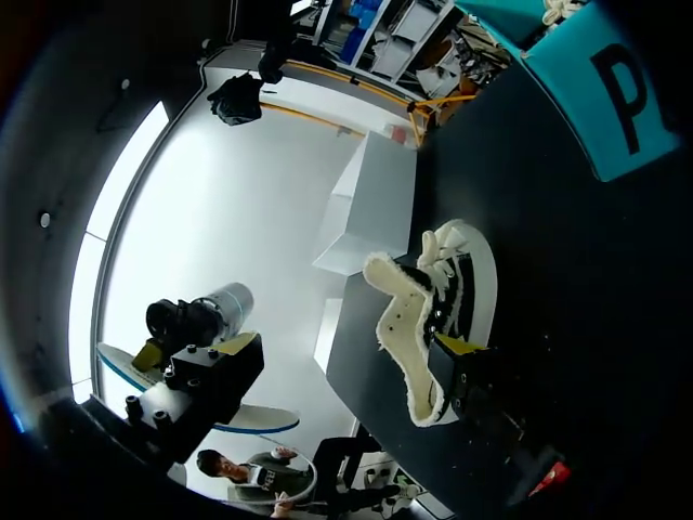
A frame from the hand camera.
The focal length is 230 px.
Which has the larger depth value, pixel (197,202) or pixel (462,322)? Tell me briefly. Pixel (197,202) is farther.
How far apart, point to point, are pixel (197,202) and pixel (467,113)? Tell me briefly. 1.818 metres or so.
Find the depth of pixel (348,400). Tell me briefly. About 0.507 metres.
